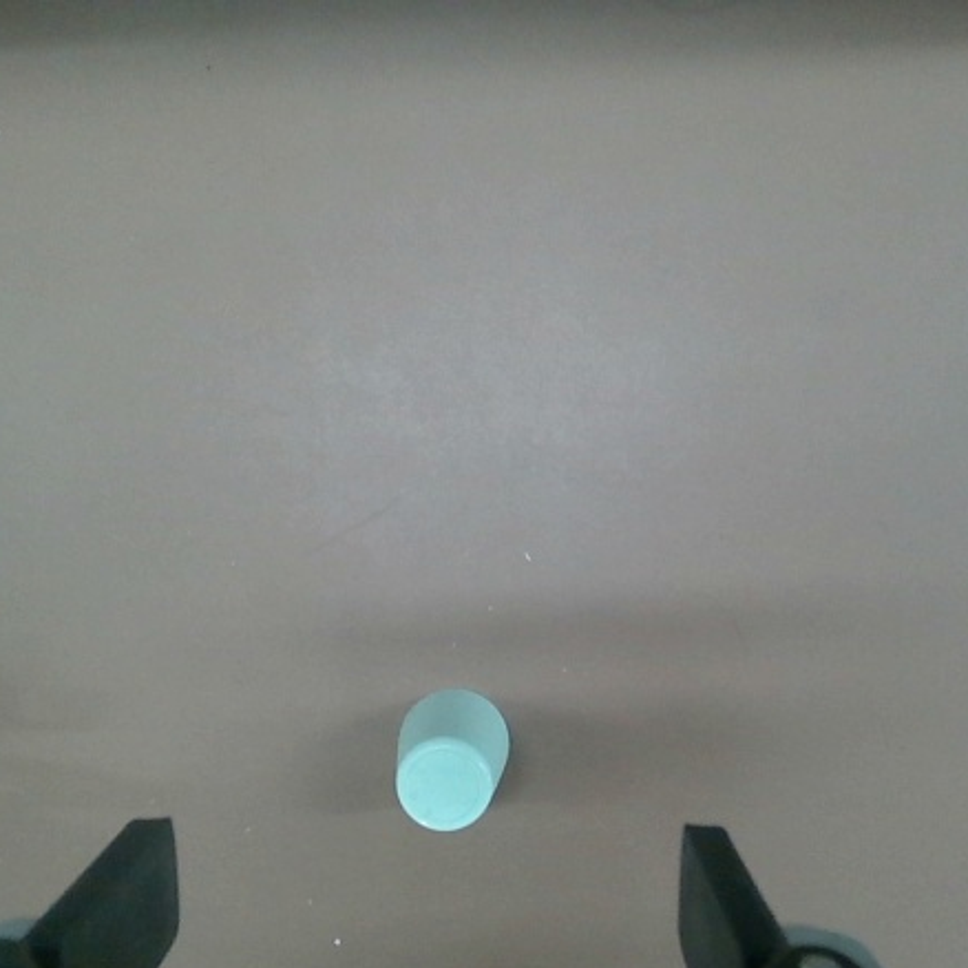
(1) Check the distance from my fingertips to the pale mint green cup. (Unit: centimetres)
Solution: 34.4
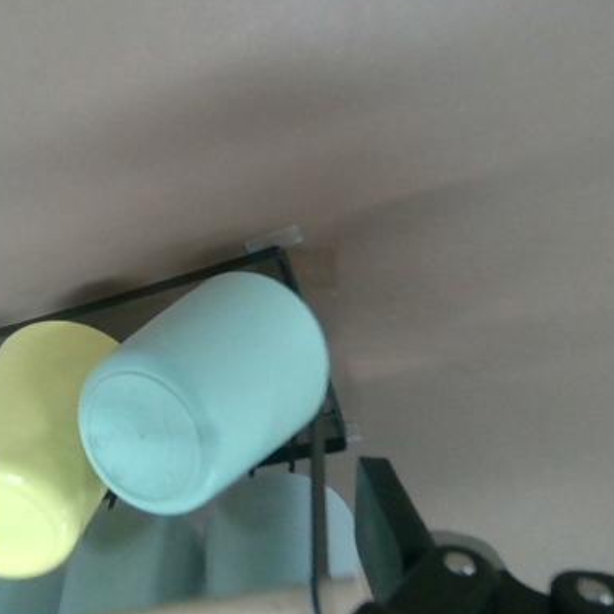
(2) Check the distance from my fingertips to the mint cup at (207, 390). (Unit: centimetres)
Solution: 4.1
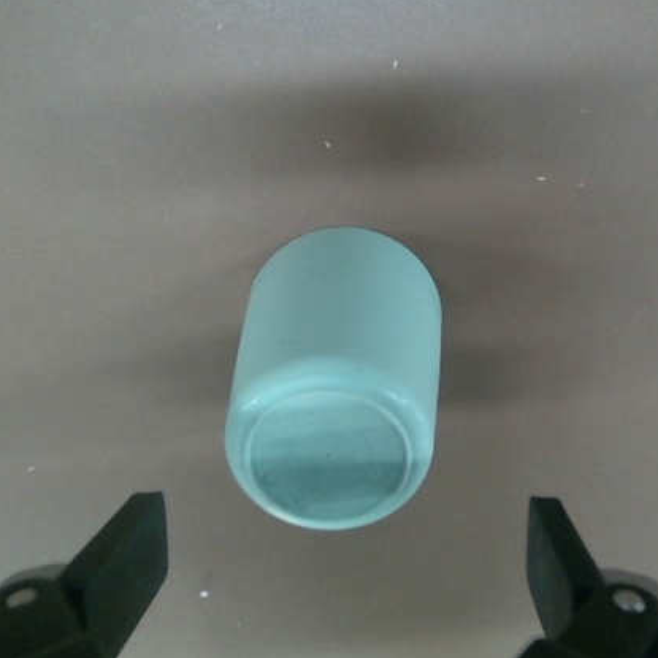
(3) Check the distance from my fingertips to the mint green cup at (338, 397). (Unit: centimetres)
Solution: 3.3
